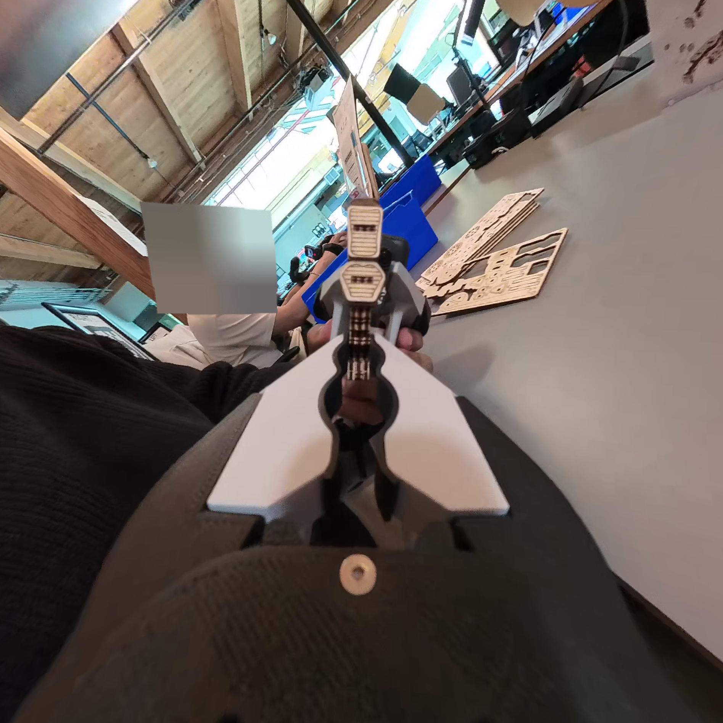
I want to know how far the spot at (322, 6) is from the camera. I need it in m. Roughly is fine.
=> 4.9
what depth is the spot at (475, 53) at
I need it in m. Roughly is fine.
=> 5.0
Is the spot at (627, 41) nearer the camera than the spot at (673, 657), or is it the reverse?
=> spot at (673, 657)
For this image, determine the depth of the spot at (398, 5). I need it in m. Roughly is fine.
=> 5.0
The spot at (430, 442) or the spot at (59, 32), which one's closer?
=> spot at (430, 442)
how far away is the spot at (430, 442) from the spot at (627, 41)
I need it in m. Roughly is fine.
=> 2.5
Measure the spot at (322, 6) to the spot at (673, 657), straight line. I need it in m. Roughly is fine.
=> 7.4
